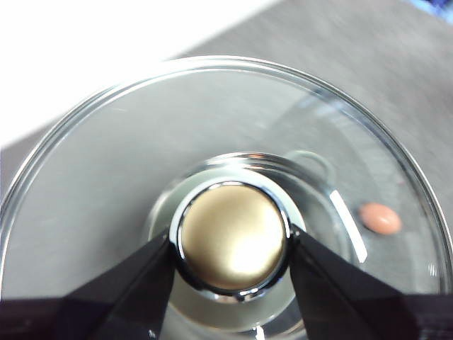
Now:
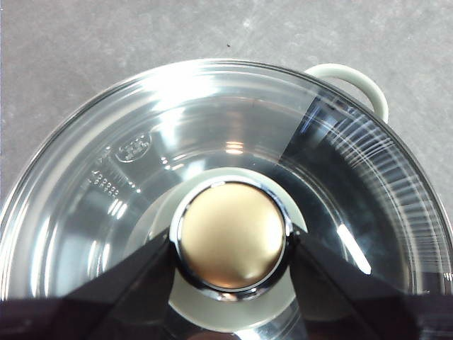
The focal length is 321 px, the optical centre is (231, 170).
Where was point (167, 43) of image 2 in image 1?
[214, 136]
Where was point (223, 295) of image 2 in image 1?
moved
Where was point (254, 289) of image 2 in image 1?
moved
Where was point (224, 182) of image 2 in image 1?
moved
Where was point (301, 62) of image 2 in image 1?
[299, 146]
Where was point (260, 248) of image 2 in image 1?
moved
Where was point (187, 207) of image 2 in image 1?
moved
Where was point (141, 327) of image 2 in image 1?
on the gripper
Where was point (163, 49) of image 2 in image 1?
[212, 140]
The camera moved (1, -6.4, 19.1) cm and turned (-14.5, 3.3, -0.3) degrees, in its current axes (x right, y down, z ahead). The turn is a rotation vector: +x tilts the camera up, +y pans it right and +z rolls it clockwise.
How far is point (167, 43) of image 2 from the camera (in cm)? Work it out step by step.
In image 1: (214, 136)
Lens distortion: small
Without the rotation = (214, 136) rotated by (14.5, -3.3, 0.3) degrees = (194, 49)
Disparity in x = 194 − 167 = 27 px
Pixels from centre = 194 − 231 = -37 px
Depth = (focal length × move right − pixels from centre × move ahead) ÷ disparity = (321 × 1 − (-37) × 19.1) ÷ 27 = (321 − (-706.7)) ÷ 27 = 1027.7 ÷ 27 = 38.1 cm
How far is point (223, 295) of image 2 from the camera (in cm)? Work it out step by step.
In image 1: it moved, so can't triangulate
Depth by eye ≈ 10.7 cm
